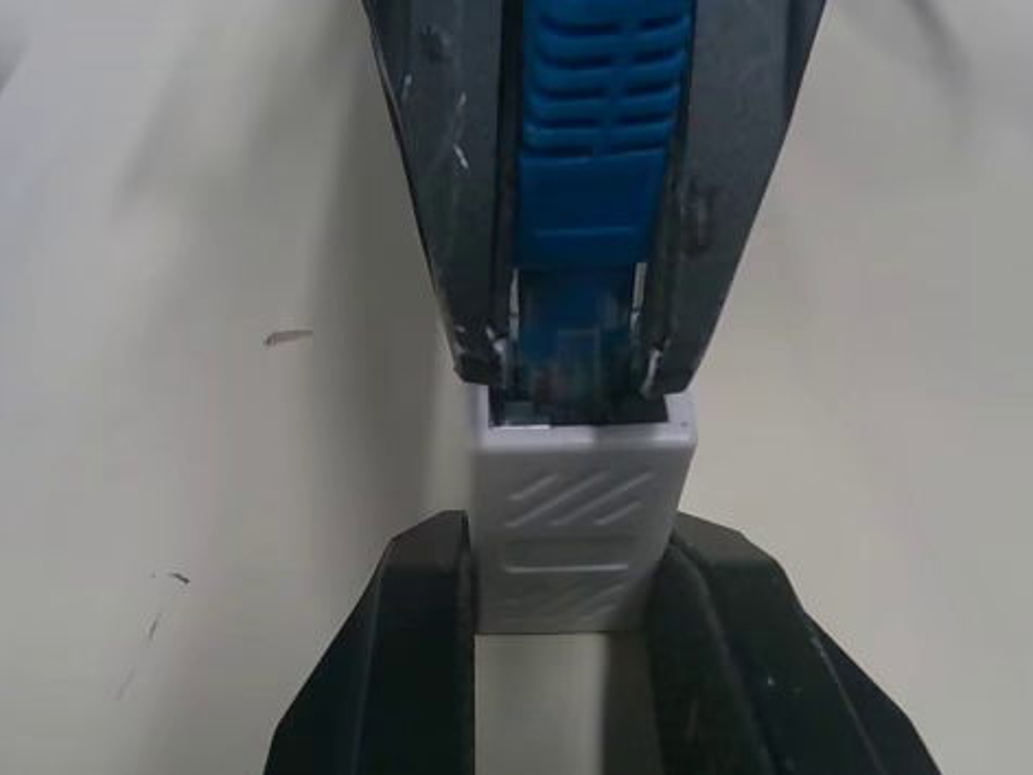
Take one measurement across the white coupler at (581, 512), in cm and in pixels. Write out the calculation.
Real span: about 1.9 cm
Edge pixels: (469, 510), (675, 515)
Apparent span = sqrt((675 - 469)^2 + (515 - 510)^2) = 206 px
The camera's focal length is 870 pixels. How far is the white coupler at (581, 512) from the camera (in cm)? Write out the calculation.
Depth = focal length * real span / apparent span = 870 * 1.9 / 206 = 8.0 cm
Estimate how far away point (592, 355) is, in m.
0.073
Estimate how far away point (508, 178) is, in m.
0.066
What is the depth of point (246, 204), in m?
0.143
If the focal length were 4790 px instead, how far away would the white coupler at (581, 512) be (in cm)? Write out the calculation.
Depth = focal length * real span / apparent span = 4790 * 1.9 / 206 = 44.2 cm
